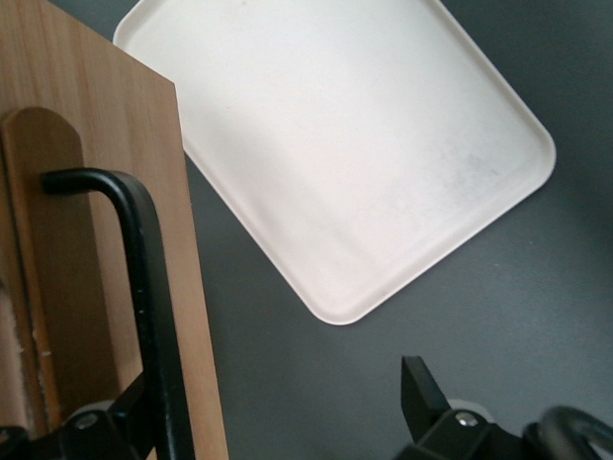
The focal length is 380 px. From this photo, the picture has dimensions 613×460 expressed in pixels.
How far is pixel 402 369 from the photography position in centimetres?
13.1

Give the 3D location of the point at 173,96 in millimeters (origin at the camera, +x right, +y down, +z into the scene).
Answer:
(-85, -85, 243)

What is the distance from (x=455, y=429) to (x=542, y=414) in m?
0.358

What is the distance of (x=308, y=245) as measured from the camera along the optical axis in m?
0.385

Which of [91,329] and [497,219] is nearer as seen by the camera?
[91,329]

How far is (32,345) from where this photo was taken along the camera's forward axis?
118 millimetres

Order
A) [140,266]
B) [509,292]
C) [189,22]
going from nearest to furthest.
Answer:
[140,266] < [509,292] < [189,22]

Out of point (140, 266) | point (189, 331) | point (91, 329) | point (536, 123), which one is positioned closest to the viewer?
point (140, 266)

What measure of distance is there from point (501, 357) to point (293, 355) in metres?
0.207

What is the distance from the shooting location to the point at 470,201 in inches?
13.99

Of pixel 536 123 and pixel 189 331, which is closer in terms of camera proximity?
pixel 189 331

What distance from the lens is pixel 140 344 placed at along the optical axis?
115 mm

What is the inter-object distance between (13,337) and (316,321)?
0.302 m

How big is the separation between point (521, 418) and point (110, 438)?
401 mm

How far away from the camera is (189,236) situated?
0.230m

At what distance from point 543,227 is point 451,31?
19.8cm

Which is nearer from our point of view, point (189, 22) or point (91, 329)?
point (91, 329)

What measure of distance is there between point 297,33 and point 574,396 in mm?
438

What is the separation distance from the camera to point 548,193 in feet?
1.127

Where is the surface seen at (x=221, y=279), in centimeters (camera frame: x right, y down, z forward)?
(-9.0, 5.3, 40.6)

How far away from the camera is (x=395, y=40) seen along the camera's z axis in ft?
1.158

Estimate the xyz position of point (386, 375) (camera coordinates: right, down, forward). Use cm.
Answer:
(8.1, 14.8, 38.5)

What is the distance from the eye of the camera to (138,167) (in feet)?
0.626
